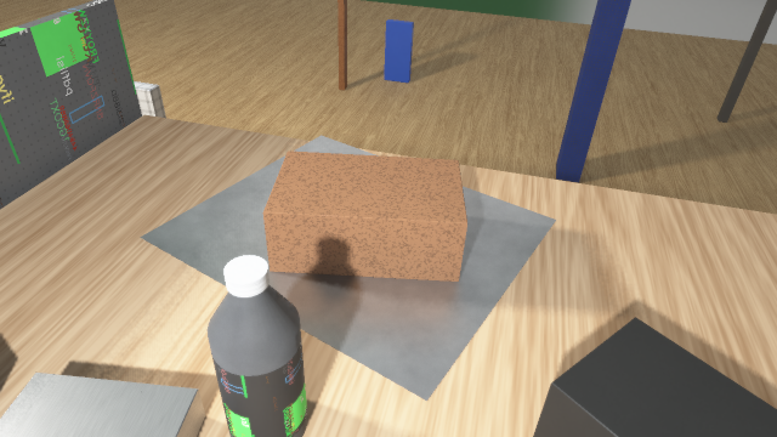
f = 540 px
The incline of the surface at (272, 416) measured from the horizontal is 90°.
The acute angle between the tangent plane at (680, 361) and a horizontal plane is 0°.
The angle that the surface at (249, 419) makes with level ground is 90°.
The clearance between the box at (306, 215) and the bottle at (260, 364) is 167 mm.
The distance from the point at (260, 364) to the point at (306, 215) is 236 mm.
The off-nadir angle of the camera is 55°.
